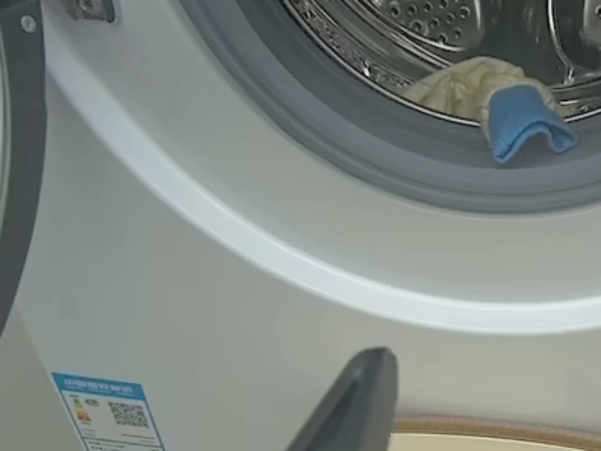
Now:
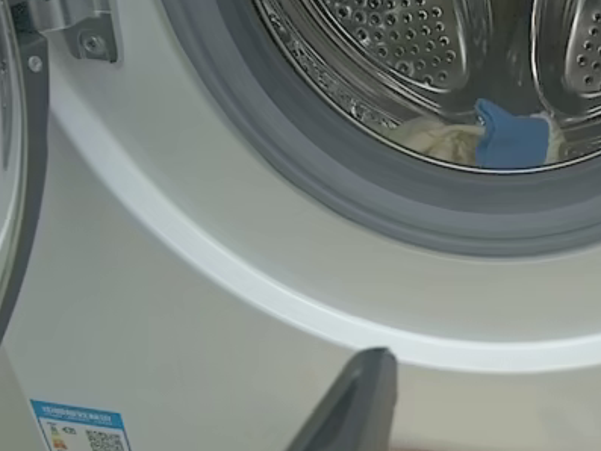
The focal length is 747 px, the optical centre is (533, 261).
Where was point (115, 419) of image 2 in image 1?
[137, 390]
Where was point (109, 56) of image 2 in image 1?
[106, 16]
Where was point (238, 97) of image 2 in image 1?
[239, 54]
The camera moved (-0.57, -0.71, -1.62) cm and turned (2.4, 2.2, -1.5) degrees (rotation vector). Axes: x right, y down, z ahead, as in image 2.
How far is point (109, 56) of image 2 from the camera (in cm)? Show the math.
Same point in image 1: (106, 16)
Lens distortion: too large to triangulate
Estimated depth ≈ 37.3 cm
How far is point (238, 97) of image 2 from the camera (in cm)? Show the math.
Same point in image 1: (239, 54)
Lens distortion: small
With the camera's turn undone = (239, 54) rotated by (-2.4, -2.2, 1.5) degrees = (214, 76)
Shift in x = 214 − 238 = -24 px
Pixels from centre = 214 − 533 = -319 px
Depth = (focal length × move right − pixels from centre × move ahead) ÷ shift = (747 × (-0.57) − (-319) × (-1.62)) ÷ (-24) = (-425.79 − 516.78) ÷ (-24) = -942.57 ÷ (-24) = 39.3 cm
